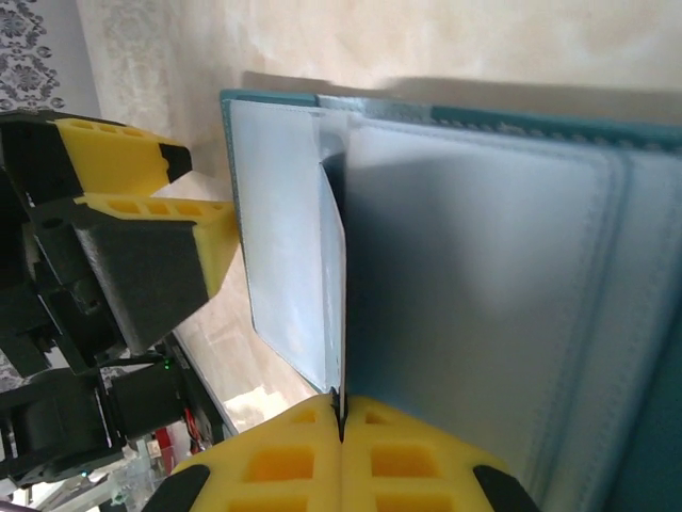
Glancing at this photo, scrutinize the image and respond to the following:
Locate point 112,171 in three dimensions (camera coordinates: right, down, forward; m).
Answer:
(-0.115, -0.045, 0.209)

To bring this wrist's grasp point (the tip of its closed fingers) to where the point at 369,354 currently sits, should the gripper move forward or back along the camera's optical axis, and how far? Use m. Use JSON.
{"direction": "forward", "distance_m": 0.028}

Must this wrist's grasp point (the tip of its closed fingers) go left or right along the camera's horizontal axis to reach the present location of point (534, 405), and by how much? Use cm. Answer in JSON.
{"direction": "right", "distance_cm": 3.6}

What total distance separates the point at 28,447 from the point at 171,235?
29.8cm

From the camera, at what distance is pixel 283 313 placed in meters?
0.160

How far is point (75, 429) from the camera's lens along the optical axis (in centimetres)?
33.9

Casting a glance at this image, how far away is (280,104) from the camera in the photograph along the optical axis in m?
0.129

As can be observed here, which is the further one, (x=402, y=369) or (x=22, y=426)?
(x=22, y=426)

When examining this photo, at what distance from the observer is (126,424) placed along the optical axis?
36.7 cm

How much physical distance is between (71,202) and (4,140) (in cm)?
6.6

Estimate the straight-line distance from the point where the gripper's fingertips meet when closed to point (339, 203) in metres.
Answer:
0.055

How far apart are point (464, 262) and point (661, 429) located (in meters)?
0.041

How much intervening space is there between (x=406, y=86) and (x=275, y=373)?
152 millimetres

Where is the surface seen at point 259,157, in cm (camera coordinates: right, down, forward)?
(-2.8, -3.6, 14.5)

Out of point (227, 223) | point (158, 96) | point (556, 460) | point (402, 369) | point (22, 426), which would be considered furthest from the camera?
point (22, 426)

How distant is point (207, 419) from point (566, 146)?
1.155 feet

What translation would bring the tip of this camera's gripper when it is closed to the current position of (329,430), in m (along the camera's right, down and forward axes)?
(-0.003, -0.006, -0.020)

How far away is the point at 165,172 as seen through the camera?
228 mm

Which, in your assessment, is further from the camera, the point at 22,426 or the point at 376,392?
the point at 22,426

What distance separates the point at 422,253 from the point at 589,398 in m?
0.042

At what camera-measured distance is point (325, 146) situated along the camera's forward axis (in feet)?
0.375

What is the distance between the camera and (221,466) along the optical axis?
0.206ft

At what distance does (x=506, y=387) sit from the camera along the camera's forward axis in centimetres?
8.4

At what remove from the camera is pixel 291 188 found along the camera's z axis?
133 mm

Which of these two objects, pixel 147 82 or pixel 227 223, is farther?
pixel 147 82

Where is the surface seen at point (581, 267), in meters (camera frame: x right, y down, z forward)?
(0.037, 0.001, 0.064)

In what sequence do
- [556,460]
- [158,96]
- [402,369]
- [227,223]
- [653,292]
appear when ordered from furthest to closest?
[158,96] > [227,223] > [402,369] > [556,460] > [653,292]
